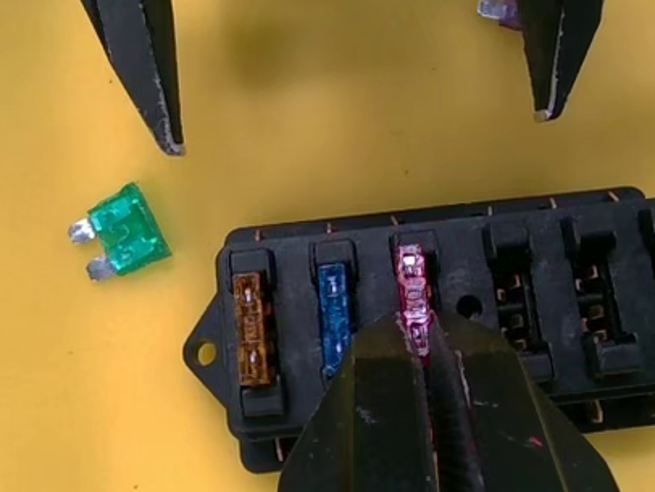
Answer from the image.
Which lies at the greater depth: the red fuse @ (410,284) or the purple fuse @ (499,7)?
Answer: The purple fuse.
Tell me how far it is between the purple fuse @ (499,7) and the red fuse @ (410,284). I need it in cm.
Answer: About 8.4 cm.
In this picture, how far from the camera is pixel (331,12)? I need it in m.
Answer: About 0.157 m.
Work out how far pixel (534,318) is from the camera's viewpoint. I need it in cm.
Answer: About 11.3 cm.
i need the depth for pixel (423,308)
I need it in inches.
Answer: About 4.1 in.
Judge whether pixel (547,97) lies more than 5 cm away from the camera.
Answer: Yes.
